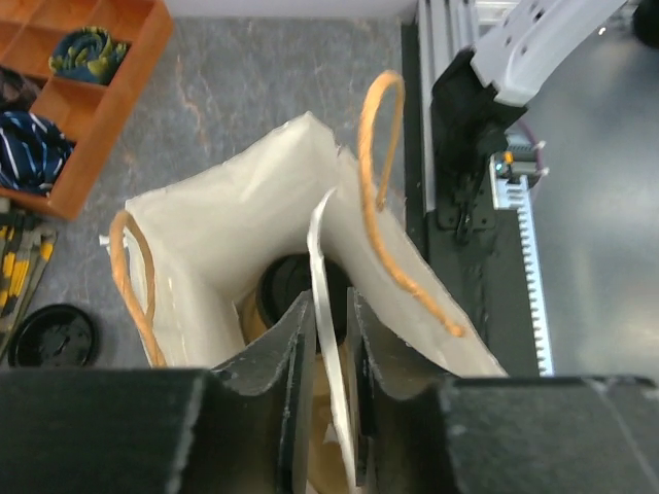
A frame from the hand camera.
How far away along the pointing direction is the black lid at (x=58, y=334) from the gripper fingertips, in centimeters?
12.9
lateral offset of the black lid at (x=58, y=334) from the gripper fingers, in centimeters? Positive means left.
+30.6
